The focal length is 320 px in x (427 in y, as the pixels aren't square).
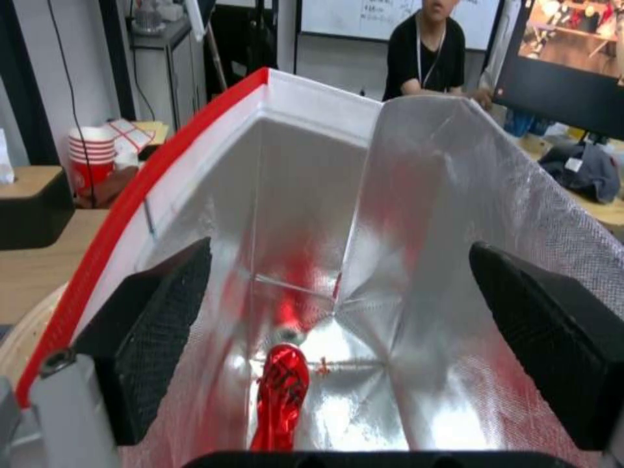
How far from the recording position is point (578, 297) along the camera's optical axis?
0.084m

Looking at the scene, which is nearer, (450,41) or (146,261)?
(146,261)

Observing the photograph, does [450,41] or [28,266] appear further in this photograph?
[450,41]

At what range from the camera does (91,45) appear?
0.977m

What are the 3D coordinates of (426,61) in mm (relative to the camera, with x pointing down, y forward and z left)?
(-696, 1690, -600)

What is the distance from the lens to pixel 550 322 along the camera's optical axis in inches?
3.26

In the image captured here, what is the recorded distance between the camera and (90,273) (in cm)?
11.8

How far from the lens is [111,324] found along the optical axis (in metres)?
0.075

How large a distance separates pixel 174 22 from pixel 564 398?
2190mm

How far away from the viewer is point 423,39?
165.1cm

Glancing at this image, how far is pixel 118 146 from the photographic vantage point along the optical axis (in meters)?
1.040

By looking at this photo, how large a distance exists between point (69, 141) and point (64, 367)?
1.066 meters

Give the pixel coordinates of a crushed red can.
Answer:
[282, 389]

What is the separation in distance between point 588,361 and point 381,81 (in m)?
3.015

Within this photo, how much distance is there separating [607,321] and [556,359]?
1.3 centimetres

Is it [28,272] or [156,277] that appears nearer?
[156,277]

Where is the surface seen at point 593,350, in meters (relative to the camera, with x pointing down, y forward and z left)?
(0.020, 0.071, -0.064)

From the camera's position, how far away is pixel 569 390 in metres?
0.078
